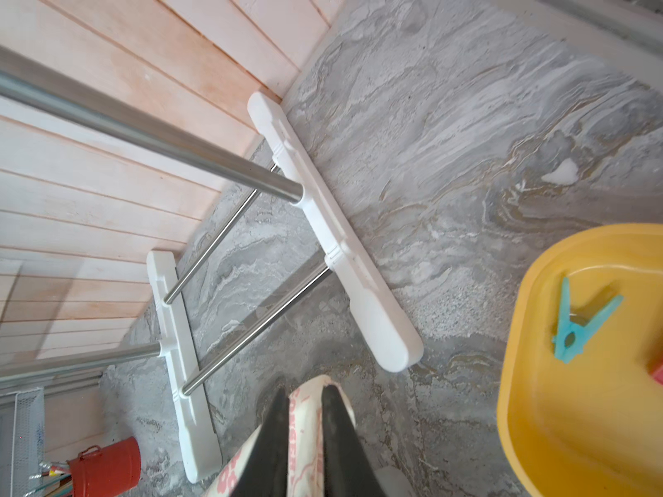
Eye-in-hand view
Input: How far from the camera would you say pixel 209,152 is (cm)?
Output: 21.3 centimeters
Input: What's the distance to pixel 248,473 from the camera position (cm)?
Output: 6.0 centimeters
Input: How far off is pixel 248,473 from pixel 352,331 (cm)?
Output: 27.1 centimeters
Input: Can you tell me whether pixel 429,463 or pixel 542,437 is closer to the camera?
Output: pixel 542,437
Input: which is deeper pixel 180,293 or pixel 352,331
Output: pixel 180,293
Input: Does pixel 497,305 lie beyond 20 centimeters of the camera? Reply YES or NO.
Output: YES
